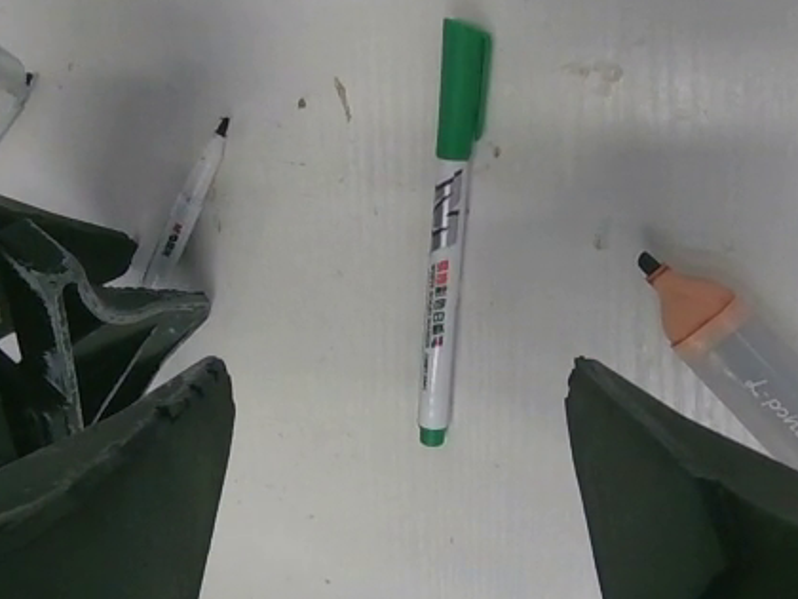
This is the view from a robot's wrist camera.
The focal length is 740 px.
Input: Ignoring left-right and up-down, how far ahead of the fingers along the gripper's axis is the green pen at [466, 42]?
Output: Approx. 113 millimeters.
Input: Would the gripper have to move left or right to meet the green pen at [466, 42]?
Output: Right.
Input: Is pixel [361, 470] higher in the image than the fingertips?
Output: No.
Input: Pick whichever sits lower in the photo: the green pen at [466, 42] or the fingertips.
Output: The fingertips.
